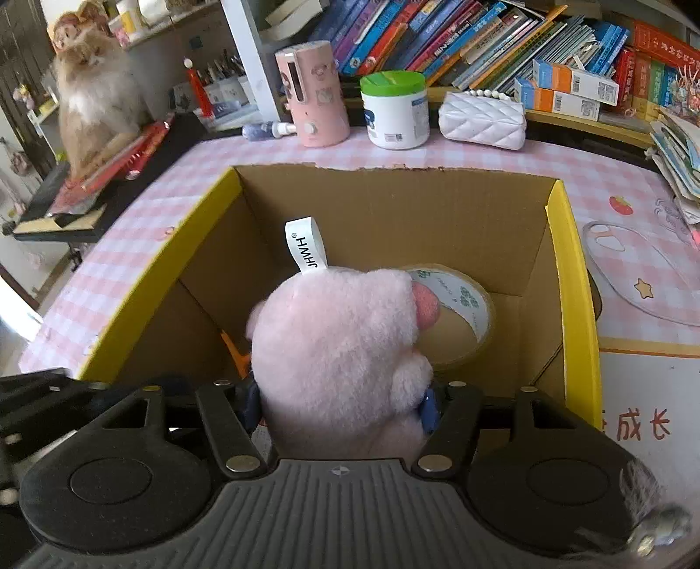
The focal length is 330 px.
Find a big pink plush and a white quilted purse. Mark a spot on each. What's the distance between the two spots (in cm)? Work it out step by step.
Big pink plush: at (337, 342), depth ≈ 9.5 cm
White quilted purse: at (481, 116), depth ≈ 35.9 cm
Difference in the image plane ≈ 31.1 cm
Depth difference = 35.9 - 9.5 = 26.4 cm
Total distance = √(difference in the image plane² + depth difference²) = √(31.1² + 26.4²) = 40.8 cm
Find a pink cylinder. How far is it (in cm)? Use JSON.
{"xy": [313, 96], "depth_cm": 40.4}
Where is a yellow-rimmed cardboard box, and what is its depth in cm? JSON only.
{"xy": [573, 285], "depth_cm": 12.1}
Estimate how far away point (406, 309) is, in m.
0.100
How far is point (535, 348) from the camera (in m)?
0.173
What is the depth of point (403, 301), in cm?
10.0
